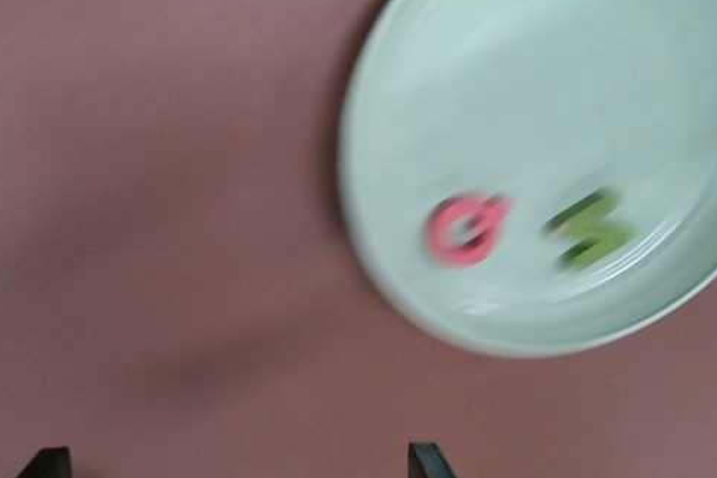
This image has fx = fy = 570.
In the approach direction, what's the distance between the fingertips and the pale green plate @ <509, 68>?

approximately 9.2 centimeters

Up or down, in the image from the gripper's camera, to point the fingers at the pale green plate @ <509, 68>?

up

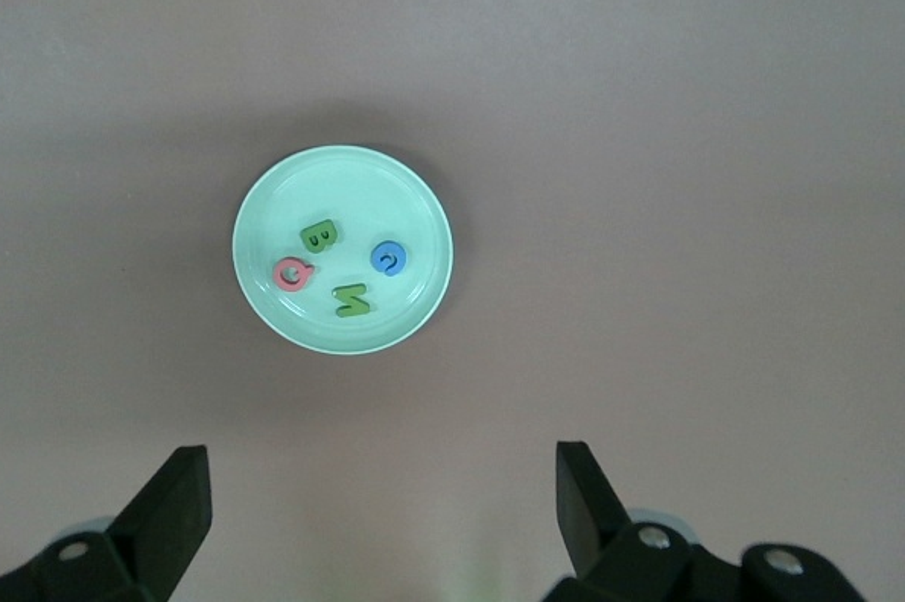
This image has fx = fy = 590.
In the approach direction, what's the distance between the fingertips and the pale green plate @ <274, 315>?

approximately 38.6 centimeters

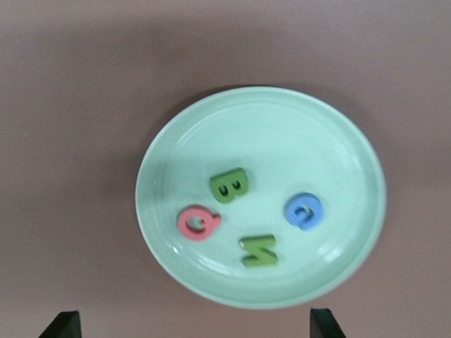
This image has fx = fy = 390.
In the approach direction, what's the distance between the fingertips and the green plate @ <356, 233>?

approximately 16.0 centimeters

